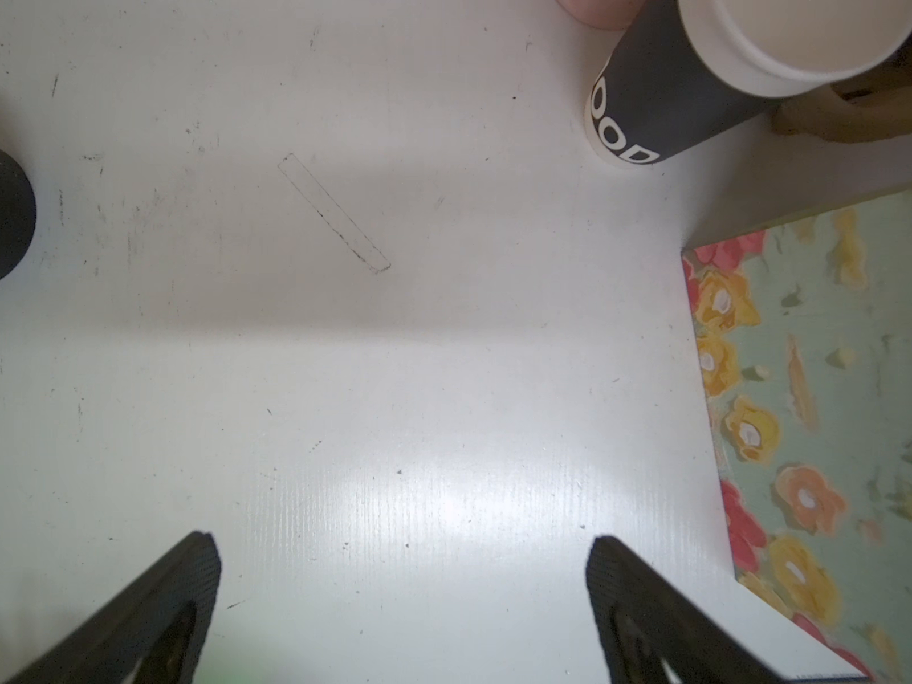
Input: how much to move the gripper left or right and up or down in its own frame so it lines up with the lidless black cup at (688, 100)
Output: Right 13.0 centimetres, then up 10.2 centimetres
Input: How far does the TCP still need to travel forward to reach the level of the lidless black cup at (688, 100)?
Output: 13.6 centimetres
